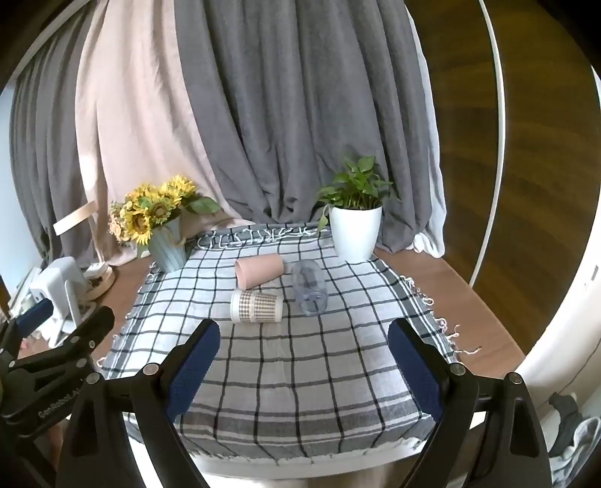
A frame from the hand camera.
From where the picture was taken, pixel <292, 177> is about 63.2 centimetres away.
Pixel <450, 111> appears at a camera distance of 42.0 centimetres.
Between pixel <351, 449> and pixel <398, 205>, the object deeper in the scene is pixel <398, 205>.
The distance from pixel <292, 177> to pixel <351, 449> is 65.3 centimetres.
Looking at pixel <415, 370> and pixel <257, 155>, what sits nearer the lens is pixel <415, 370>.
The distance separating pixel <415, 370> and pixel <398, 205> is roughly 59.9 centimetres.
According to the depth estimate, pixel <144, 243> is 48.4 centimetres from the camera.
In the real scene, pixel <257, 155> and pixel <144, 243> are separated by 39.4 centimetres, point to point.
